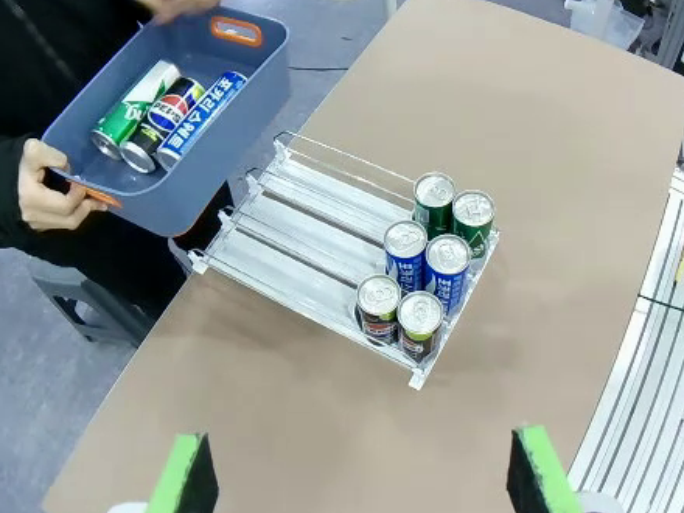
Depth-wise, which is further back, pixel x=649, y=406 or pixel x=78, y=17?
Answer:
pixel x=649, y=406
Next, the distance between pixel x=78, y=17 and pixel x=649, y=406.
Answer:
100.7 centimetres
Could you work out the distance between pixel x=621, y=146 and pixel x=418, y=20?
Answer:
45.8 centimetres
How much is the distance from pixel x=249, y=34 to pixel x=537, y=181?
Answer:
47.8 centimetres
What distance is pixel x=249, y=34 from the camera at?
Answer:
66.4 centimetres
